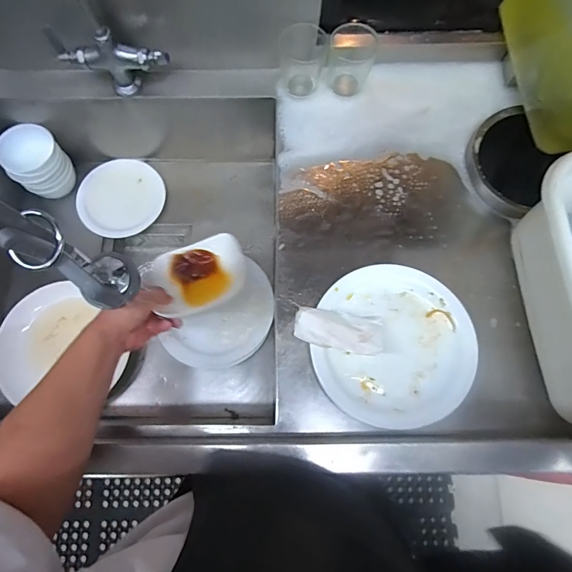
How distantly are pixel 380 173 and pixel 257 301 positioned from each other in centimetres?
32.5

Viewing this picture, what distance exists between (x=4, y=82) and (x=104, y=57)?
0.296 m

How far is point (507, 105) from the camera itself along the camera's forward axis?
0.666m

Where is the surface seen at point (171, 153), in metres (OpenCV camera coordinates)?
(-0.273, -0.315, 0.901)

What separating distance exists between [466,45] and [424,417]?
62.9cm

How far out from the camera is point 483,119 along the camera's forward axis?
66.2 cm

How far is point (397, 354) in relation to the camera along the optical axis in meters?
0.562

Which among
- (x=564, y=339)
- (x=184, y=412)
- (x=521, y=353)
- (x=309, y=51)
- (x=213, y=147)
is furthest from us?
(x=213, y=147)

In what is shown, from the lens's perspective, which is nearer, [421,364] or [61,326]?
[421,364]

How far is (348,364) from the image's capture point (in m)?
0.551

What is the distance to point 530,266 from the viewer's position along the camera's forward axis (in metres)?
0.554

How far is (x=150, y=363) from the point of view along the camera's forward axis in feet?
2.495

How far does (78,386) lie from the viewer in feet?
1.445

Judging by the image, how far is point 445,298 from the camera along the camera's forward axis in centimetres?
56.6

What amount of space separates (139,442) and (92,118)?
2.180 feet

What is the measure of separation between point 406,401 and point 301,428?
15.3 cm

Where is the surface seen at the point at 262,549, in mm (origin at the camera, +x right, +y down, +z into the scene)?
(-18, 203, 285)

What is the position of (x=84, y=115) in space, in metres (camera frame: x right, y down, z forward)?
(-0.414, -0.350, 0.771)

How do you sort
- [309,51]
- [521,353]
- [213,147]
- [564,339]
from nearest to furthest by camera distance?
[564,339] < [521,353] < [309,51] < [213,147]

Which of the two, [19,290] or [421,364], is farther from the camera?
[19,290]

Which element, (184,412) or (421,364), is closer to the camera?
(421,364)

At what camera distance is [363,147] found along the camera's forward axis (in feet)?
2.207

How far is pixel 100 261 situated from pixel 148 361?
14.43 inches
